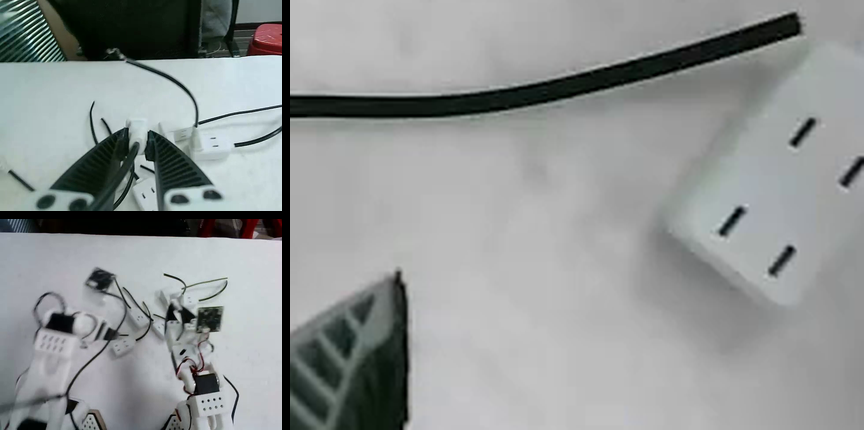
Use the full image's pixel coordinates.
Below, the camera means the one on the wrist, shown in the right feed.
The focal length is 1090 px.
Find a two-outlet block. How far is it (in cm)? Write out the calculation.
Position in the image: (797, 176)
Endpoints: (740, 125), (860, 217)
Apparent size = √((860 − 740)² + (217 − 125)²) = 151 px
Real size ≈ 2.8 cm
Depth = focal length × real size ÷ apparent size = 1090 × 2.8 ÷ 151 = 20.2 cm
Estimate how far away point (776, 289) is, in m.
0.205
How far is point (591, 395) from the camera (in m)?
0.219
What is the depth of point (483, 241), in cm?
21.8
